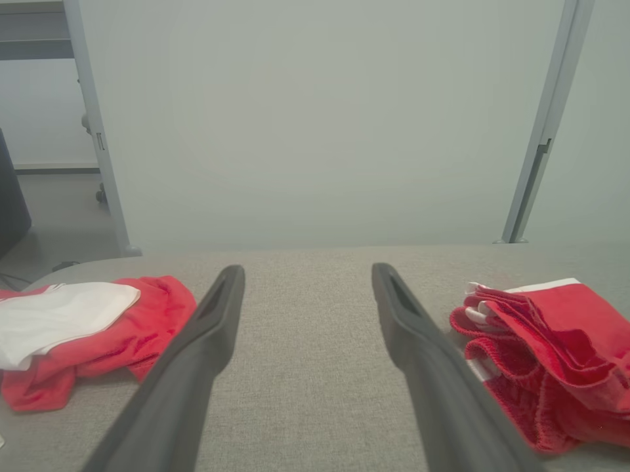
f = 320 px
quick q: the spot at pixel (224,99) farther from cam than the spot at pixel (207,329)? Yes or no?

Yes

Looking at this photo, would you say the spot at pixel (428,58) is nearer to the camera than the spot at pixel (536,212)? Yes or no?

Yes

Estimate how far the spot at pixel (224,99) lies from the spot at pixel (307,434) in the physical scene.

24.9 inches

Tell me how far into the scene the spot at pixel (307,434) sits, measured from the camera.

8.2 inches

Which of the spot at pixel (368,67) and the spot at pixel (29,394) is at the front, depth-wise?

The spot at pixel (29,394)

